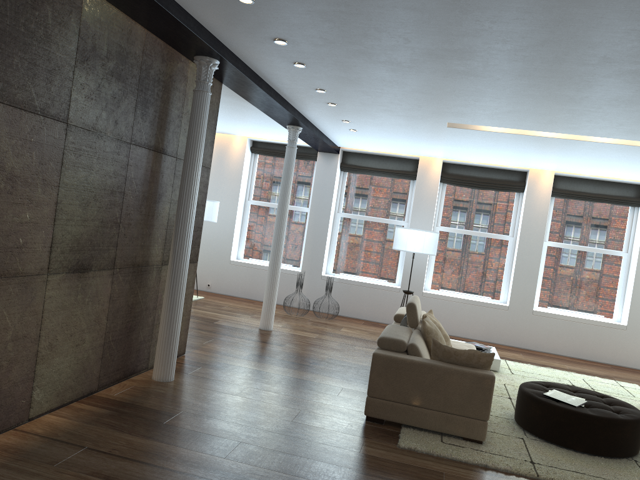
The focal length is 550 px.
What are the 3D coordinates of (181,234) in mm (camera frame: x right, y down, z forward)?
(-1226, -47, 4908)

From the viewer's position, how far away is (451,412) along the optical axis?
4504 mm

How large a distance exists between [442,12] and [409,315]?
120 inches

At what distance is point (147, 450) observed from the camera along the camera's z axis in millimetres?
3546

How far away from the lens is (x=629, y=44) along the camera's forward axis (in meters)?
3.52

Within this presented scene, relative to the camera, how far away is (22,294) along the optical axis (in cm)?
348

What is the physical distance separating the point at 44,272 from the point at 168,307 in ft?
4.65

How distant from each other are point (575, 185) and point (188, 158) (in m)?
7.13

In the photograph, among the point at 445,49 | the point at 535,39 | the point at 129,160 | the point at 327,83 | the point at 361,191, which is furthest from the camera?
the point at 361,191

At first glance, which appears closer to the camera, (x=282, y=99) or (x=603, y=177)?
(x=282, y=99)

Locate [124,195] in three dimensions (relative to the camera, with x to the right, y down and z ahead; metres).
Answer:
(-1.55, -0.35, 4.40)

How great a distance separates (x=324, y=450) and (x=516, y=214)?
6967 mm

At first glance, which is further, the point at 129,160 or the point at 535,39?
the point at 129,160

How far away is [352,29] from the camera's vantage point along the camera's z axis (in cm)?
395

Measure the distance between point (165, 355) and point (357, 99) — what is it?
10.9ft

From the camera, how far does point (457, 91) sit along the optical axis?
5.17 m

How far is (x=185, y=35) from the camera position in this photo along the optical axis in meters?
4.32

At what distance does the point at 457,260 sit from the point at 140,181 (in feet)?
21.9

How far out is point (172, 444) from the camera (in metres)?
3.69

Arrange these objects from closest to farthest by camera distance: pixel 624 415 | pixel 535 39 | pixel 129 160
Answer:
pixel 535 39, pixel 129 160, pixel 624 415

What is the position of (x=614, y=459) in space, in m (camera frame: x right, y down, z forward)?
(2.42, 1.80, 4.56)

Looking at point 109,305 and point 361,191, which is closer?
point 109,305

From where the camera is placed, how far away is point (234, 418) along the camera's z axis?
170 inches
